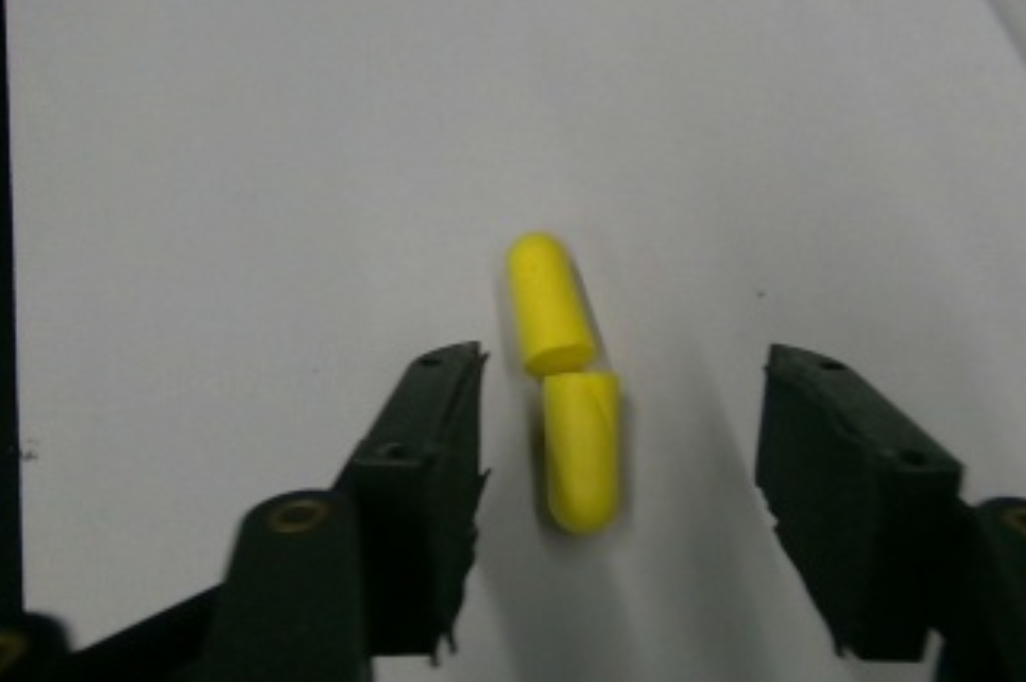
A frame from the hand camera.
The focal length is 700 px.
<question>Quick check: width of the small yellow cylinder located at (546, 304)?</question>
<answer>I'd put it at 1.1 cm.</answer>
